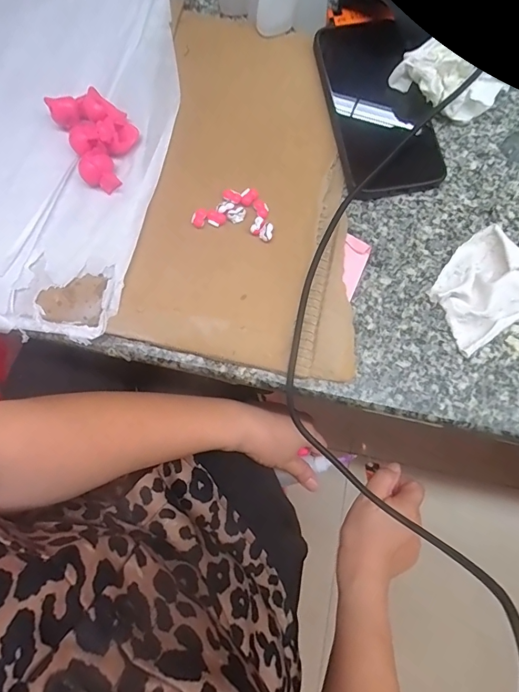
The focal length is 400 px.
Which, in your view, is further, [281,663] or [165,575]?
[281,663]

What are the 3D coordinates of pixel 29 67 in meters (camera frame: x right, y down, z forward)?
(-0.200, -0.243, 0.334)

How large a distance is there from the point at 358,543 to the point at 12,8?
58.8cm

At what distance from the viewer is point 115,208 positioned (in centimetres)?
30.6

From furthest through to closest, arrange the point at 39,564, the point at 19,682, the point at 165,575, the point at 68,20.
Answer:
the point at 68,20 > the point at 165,575 > the point at 39,564 > the point at 19,682

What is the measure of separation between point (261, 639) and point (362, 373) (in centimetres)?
21.2

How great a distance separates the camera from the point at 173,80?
329 millimetres

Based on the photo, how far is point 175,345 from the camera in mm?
292

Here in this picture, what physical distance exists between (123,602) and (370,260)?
0.869 ft

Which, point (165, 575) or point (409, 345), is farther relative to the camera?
point (409, 345)

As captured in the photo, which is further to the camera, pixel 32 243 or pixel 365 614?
pixel 365 614

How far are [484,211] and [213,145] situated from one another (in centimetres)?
22.4

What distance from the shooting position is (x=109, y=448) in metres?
0.290

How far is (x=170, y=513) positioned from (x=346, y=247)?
0.249 metres

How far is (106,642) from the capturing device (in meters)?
0.173

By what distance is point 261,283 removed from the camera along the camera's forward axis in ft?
0.985

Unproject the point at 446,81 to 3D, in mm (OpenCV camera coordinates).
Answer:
(151, -215, 318)

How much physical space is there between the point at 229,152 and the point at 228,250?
0.083 metres

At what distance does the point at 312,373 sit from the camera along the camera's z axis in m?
0.293

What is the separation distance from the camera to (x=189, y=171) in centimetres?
31.2

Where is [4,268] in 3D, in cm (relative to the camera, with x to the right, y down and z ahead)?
(-18.9, -5.8, 29.3)

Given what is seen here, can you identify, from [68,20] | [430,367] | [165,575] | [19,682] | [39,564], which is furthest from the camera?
[68,20]

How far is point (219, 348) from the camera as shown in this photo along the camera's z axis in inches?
11.44
